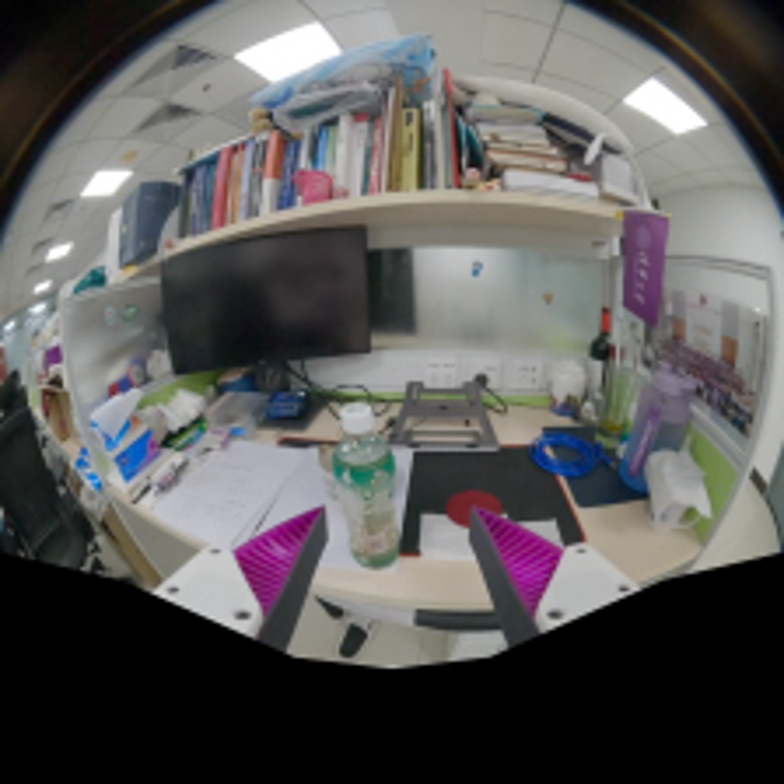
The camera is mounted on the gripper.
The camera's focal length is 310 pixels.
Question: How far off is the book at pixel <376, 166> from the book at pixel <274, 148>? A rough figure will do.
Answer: It's about 27 cm.

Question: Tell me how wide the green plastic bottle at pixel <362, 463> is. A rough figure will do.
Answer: Looks like 5 cm.

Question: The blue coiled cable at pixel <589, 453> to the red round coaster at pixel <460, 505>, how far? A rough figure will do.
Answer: 31 cm or so.

